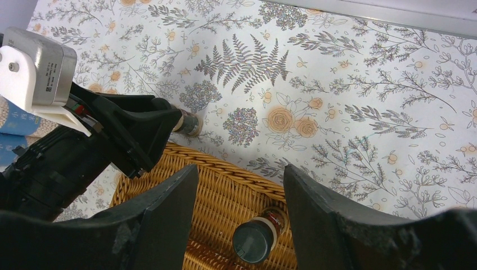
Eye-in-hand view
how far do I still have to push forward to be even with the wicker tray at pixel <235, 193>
Around 0.087 m to go.
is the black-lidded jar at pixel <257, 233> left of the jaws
no
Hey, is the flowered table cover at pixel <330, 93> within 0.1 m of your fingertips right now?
no
